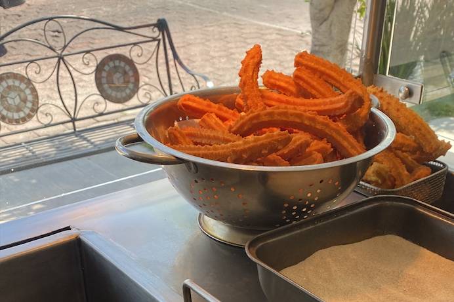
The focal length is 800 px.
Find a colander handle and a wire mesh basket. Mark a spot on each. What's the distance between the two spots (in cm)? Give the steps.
Colander handle: at (143, 155), depth ≈ 85.5 cm
Wire mesh basket: at (416, 187), depth ≈ 99.9 cm
Gap in the image plane ≈ 32.7 cm
Depth gap = 99.9 - 85.5 = 14.4 cm
Distance = √(gap in the image plane² + depth gap²) = √(32.7² + 14.4²) = 35.7 cm
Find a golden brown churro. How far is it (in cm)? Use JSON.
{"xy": [240, 149], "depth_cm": 85.1}
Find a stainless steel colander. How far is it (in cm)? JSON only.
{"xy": [249, 185], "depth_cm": 84.9}
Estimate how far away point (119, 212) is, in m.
1.049
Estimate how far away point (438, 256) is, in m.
0.870
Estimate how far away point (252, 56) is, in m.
0.990
